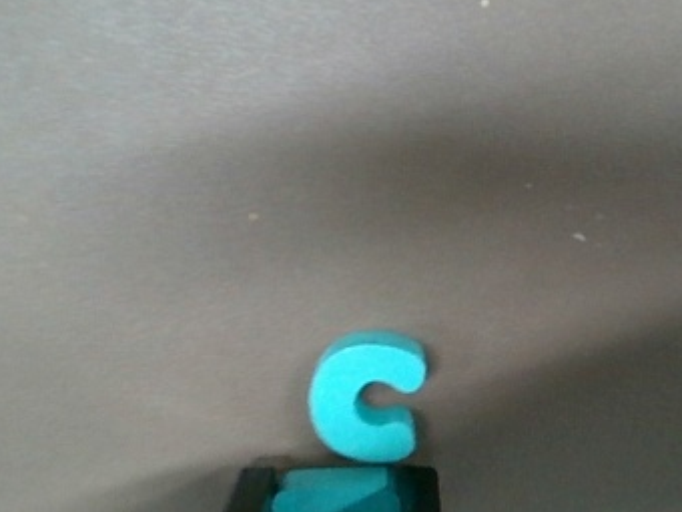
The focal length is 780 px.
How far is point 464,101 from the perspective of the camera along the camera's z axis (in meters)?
0.146

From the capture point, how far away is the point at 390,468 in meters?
0.163

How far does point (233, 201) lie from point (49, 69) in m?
0.044

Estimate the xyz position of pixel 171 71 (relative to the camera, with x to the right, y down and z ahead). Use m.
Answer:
(-0.032, -0.035, 0.149)

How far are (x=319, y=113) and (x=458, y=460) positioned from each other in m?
0.077

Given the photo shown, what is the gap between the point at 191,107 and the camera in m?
0.151

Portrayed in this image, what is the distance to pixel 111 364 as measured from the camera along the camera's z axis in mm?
164

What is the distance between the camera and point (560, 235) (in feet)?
0.493

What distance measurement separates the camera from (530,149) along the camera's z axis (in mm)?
147

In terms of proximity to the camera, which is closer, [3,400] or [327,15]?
[327,15]

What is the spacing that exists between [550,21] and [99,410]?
120mm

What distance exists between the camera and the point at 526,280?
0.501 ft

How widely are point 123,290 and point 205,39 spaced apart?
53 millimetres

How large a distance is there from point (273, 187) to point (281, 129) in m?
0.011

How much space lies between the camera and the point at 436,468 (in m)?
0.164

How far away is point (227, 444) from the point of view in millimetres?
166

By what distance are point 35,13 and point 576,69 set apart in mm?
103

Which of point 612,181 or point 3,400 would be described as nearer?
point 612,181

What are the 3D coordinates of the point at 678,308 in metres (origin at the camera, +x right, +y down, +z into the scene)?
(0.067, 0.010, 0.152)

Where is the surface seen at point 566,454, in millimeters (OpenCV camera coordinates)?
(47, 41, 161)
